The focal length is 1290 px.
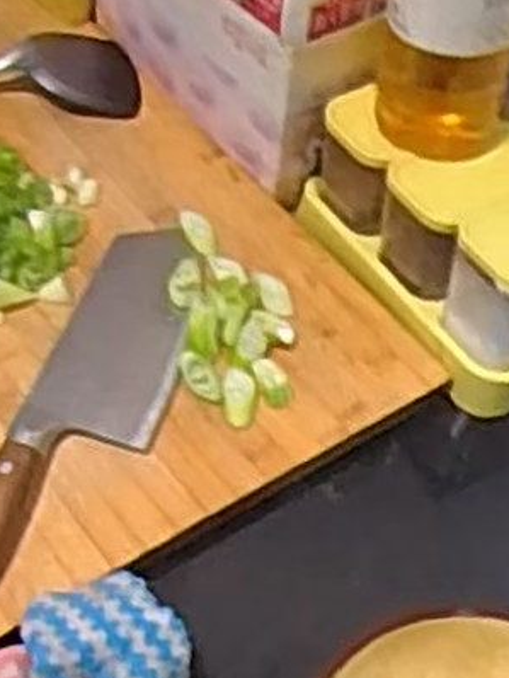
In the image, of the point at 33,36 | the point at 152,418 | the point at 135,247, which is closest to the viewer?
the point at 152,418

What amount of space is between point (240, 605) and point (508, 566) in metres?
0.189

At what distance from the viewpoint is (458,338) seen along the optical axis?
799 millimetres

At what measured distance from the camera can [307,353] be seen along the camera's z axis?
80.7 centimetres

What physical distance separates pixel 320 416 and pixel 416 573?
20.4cm

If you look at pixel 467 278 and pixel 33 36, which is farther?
pixel 33 36

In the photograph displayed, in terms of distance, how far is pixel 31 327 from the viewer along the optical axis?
2.627 feet

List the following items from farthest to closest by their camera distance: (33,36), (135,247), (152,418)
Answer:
1. (33,36)
2. (135,247)
3. (152,418)

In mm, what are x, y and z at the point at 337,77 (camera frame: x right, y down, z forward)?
(52, -165, 831)

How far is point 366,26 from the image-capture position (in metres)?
0.814

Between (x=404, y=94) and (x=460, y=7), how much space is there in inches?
3.65

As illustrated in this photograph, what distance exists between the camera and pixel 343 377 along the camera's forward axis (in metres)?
0.794

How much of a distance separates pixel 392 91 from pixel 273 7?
0.303ft

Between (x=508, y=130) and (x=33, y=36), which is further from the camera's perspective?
(x=33, y=36)

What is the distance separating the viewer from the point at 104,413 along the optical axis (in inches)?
29.25

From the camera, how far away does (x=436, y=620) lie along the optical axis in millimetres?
645

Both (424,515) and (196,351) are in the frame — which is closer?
(196,351)

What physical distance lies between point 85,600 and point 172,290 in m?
0.225

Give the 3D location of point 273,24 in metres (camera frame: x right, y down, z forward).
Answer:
(0.011, -0.196, 0.819)

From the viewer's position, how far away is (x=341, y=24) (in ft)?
2.676

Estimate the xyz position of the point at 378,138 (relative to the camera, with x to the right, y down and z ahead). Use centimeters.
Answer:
(7.8, -12.6, 82.7)

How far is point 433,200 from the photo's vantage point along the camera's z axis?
80.0cm

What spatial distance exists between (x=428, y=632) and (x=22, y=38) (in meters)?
0.546
